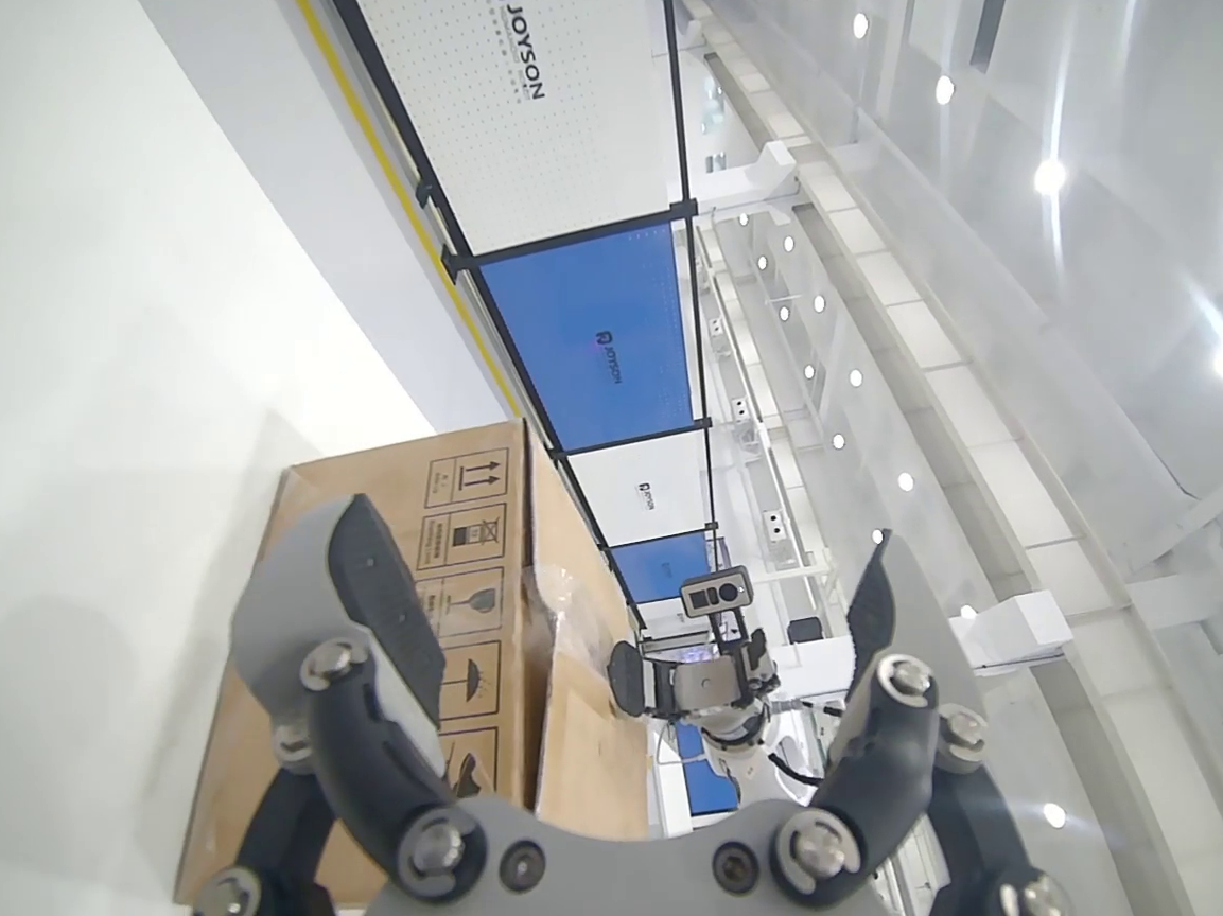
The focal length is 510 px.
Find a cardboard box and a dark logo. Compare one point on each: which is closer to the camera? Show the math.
Cardboard box: pixel (520, 597), depth ≈ 25.5 cm
Dark logo: pixel (605, 336), depth ≈ 282.4 cm
Compare the depths: 25.5 < 282.4
Closer to the camera: cardboard box
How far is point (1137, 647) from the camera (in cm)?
388.0
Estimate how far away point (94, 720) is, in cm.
19.1
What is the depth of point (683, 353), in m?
2.96
